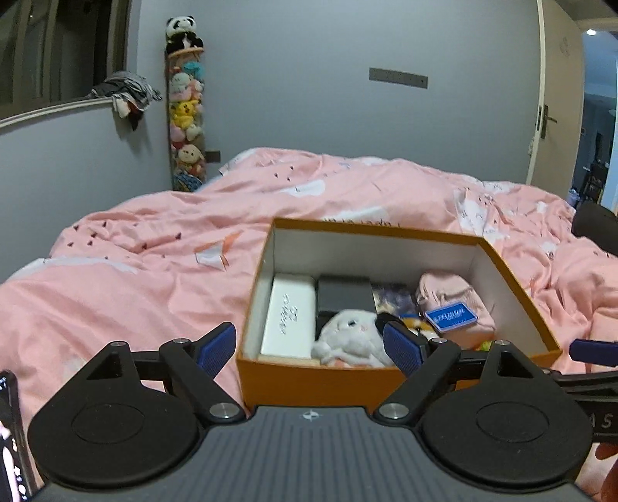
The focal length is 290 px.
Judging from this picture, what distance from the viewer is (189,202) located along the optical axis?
59.1cm

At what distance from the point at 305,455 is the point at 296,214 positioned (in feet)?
1.776

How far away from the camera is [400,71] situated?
1641 millimetres

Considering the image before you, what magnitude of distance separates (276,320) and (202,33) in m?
2.229

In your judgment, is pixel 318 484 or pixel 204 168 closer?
pixel 318 484

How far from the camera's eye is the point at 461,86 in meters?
1.595

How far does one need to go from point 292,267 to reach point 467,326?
239 mm

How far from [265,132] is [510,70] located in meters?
1.953

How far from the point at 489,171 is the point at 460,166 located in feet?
0.841

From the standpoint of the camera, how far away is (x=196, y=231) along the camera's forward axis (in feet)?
1.608

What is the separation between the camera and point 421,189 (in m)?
0.579

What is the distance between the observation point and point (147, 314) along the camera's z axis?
0.247 m

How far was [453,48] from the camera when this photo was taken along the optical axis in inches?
57.66

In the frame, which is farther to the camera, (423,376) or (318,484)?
(423,376)

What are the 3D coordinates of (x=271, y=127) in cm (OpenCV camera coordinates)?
(-27.2, -93.1, 190.4)

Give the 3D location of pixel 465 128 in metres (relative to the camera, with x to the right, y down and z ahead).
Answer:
(1.141, -0.946, 1.736)

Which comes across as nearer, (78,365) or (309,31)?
(78,365)

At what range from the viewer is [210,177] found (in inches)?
83.58

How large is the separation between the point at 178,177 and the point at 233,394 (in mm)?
2053

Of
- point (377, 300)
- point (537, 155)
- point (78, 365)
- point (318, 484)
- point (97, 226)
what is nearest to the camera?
point (318, 484)

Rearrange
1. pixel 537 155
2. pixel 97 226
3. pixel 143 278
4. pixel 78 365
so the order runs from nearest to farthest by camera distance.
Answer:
pixel 78 365 → pixel 143 278 → pixel 97 226 → pixel 537 155

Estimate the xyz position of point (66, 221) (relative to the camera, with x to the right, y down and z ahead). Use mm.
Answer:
(-1145, -171, 986)

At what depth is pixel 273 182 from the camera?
736 mm
